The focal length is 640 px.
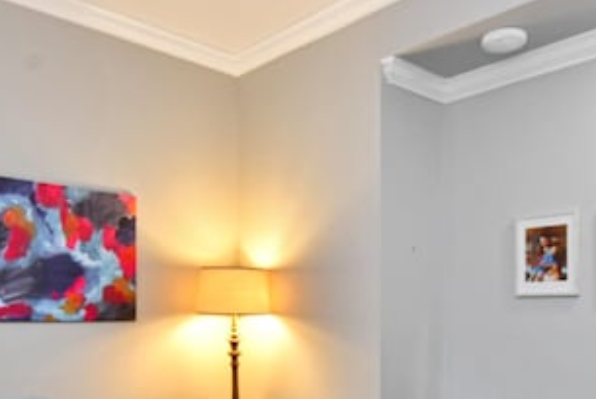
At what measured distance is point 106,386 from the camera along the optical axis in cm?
326

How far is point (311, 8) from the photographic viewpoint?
339cm

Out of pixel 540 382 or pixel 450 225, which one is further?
pixel 450 225

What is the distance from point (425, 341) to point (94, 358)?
1.67m

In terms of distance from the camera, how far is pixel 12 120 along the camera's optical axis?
10.4ft

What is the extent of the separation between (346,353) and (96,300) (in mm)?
1292

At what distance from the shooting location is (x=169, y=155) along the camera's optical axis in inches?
145

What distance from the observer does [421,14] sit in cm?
298

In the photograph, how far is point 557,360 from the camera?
278cm

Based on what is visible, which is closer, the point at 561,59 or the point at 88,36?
the point at 561,59

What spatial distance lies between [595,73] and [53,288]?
2.70 meters

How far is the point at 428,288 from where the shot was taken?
3252 mm

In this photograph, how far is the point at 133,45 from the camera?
3.62 meters

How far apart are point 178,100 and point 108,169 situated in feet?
2.00

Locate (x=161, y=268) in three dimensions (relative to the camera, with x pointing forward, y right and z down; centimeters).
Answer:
(355, -74, 39)

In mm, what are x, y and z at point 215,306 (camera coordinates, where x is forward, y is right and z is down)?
(3377, -426, 568)

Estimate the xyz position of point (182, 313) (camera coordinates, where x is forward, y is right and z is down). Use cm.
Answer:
(362, -64, 65)

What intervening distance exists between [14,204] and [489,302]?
2320 mm

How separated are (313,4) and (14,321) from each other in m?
2.11

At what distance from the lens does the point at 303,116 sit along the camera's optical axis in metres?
3.58
